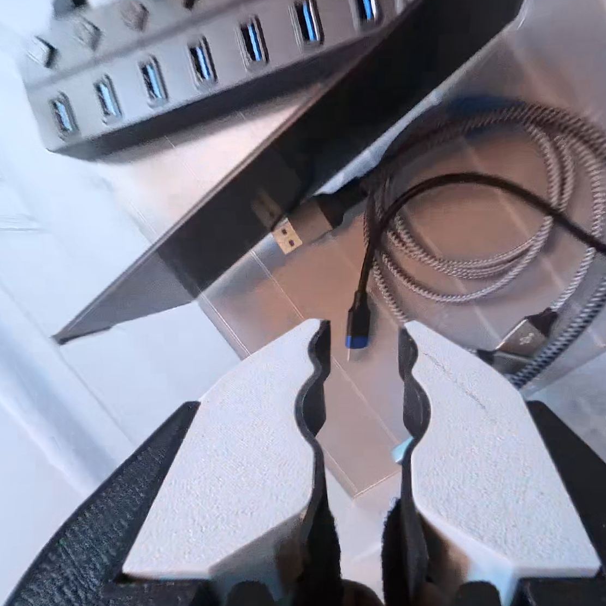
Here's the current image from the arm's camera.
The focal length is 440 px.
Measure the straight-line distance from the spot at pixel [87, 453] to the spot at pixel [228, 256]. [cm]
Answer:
Estimated: 15.1 centimetres.
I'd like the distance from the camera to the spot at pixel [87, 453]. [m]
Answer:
About 0.262 metres from the camera.
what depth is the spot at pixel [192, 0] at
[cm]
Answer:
That's 19.0 centimetres.
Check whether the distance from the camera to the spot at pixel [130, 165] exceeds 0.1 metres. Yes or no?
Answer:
yes
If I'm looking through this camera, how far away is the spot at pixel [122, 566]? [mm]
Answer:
That's 63 millimetres.
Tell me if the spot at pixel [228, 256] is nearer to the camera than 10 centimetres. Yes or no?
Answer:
no
